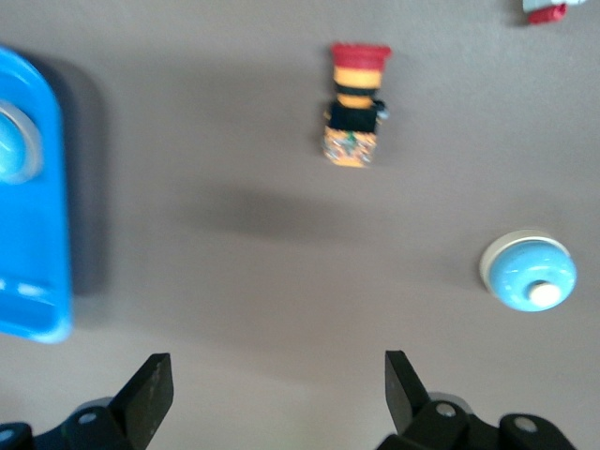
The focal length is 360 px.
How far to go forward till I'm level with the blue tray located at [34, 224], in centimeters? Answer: 17.3 centimeters
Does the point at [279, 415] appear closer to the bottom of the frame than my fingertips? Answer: yes
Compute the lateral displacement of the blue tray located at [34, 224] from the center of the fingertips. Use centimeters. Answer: 23.3 centimeters left
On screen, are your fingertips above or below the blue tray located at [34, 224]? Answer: below
